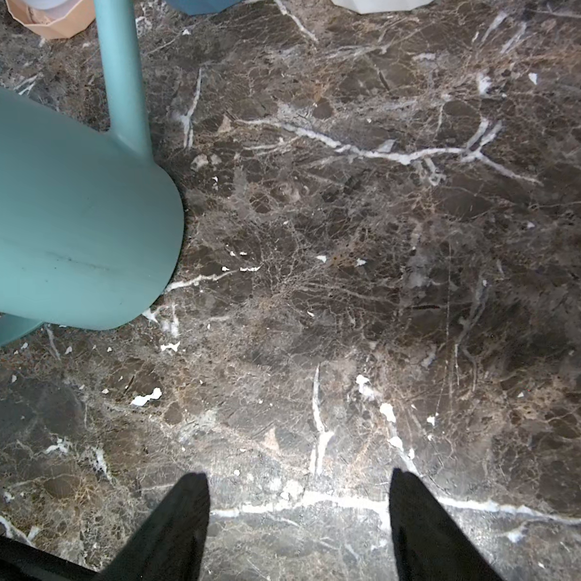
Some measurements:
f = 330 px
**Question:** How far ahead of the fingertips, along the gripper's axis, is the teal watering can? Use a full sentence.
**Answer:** In the pointing direction, the distance still to close between the jaws and the teal watering can is 111 mm.

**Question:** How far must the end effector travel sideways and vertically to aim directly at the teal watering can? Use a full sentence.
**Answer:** To point right at the teal watering can, I need to shift 149 mm to the left and 49 mm up.

